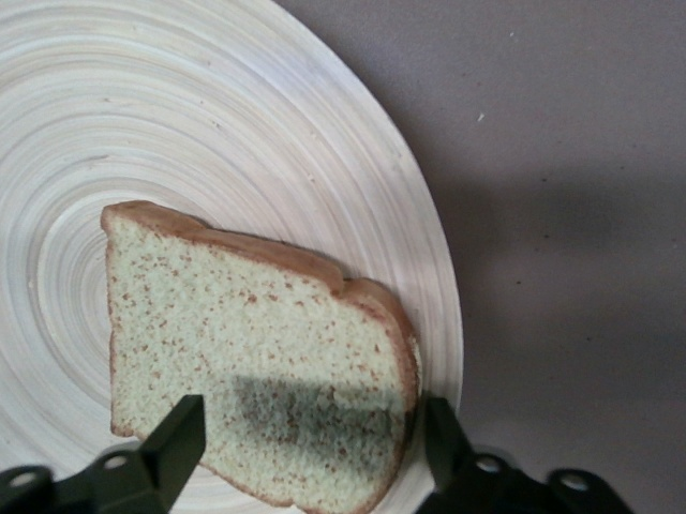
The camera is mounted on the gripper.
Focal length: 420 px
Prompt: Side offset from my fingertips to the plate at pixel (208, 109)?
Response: From here, 4.1 cm to the left.

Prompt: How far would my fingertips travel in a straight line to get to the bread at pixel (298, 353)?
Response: It measures 2.9 cm.

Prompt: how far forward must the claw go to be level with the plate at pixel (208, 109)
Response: The plate at pixel (208, 109) is 0.6 cm ahead.

